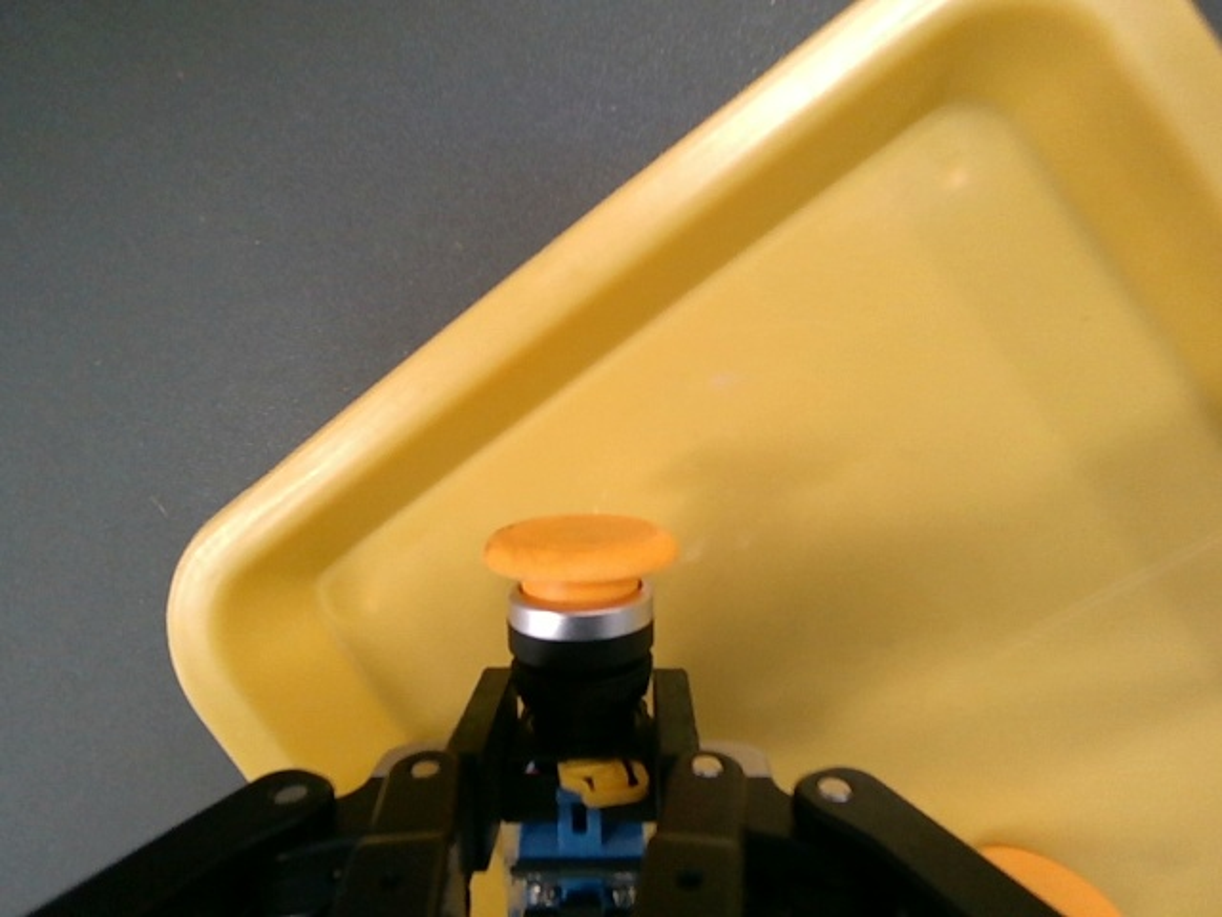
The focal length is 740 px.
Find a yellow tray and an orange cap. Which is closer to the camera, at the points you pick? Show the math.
Yellow tray: pixel (884, 342), depth ≈ 17.8 cm
Orange cap: pixel (569, 562), depth ≈ 13.5 cm
Comparison: 13.5 < 17.8
Answer: orange cap
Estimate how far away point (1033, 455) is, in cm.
17.8
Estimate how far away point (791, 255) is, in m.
0.18
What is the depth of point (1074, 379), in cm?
17.4
